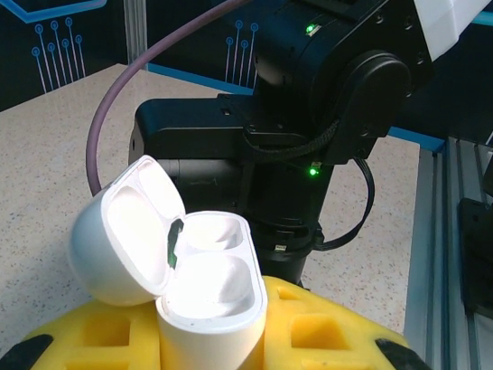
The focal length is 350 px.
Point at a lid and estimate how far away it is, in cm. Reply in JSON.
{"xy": [118, 244], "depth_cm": 5.6}
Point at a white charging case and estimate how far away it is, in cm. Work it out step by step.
Location: (210, 298)
Edge pixels: (109, 186), (258, 367)
Size in pixels = √((258 - 109)² + (367 - 186)²) = 234 px
Physical size ≈ 4.2 cm
Distance = focal length · physical size / size in pixels = 350 · 4.2 / 234 = 6.3 cm
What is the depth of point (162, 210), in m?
0.091
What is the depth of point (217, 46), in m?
0.810
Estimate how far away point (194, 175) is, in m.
0.182
